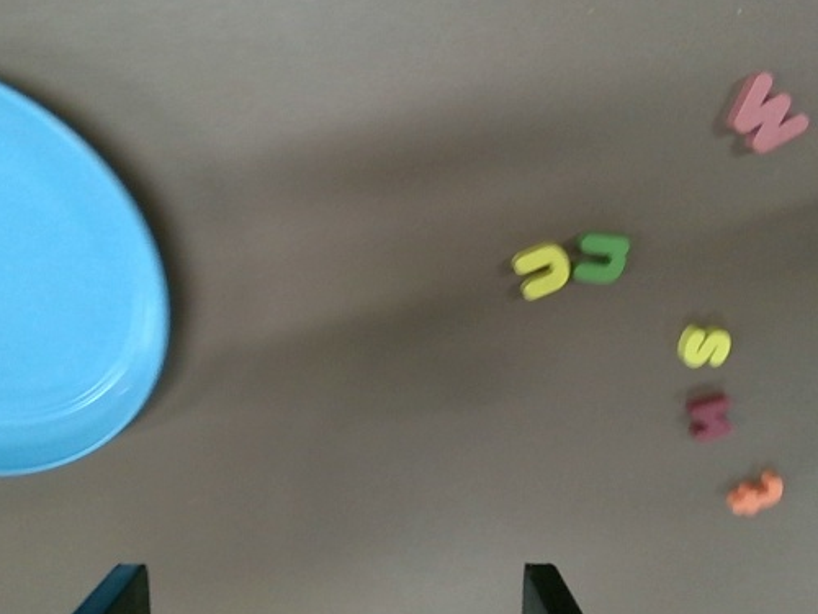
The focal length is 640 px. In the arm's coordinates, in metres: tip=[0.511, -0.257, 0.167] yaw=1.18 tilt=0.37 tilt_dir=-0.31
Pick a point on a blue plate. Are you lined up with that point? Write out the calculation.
Blue plate: at (10, 307)
Where the gripper would land: (344, 311)
Offset right in the picture ≈ -0.161 m
Offset up in the picture ≈ 0.010 m
Picture right, in the arm's axes = (cos(yaw), sin(yaw)) = (cos(1.18), sin(1.18)) = (0.381, 0.925)
Picture up, in the arm's axes = (-sin(yaw), cos(yaw)) = (-0.925, 0.381)
Move = offset right × picture right + offset up × picture up = -0.161 × (0.381, 0.925) + 0.010 × (-0.925, 0.381) = (-0.071, -0.145) m
Target = tip + move = (0.511, -0.257) + (-0.071, -0.145) = (0.440, -0.402) m
Length of the move = √((-0.071)² + (-0.145)²) = 0.161 m
Lined up (within 0.02 m)? 0.161 ≥ 0.02, so no
